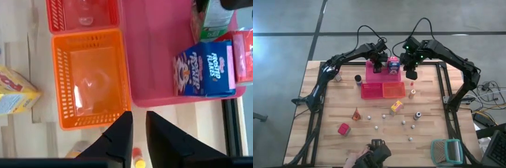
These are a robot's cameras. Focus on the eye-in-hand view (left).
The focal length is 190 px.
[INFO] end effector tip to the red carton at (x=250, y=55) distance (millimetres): 201
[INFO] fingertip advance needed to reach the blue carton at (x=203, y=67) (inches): 5.3
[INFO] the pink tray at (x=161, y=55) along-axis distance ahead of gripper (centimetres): 26.3
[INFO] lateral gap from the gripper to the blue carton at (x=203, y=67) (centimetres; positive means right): 8.8
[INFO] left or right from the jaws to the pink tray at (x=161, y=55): right
